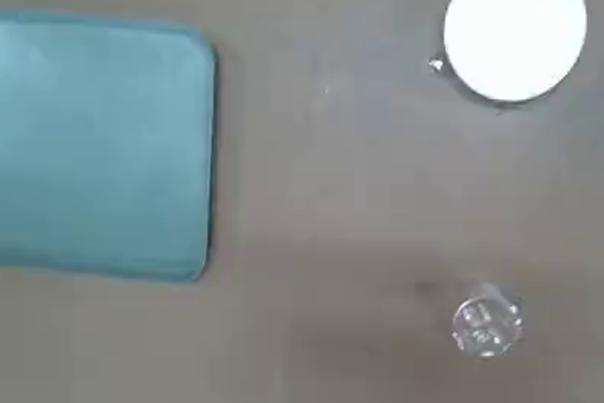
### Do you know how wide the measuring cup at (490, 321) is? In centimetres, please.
6.9 centimetres.

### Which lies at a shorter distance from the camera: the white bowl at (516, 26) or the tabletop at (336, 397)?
The white bowl.

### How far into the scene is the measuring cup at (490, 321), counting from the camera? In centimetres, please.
60.5 centimetres.

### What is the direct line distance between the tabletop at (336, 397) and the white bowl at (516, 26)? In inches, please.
16.0 inches.

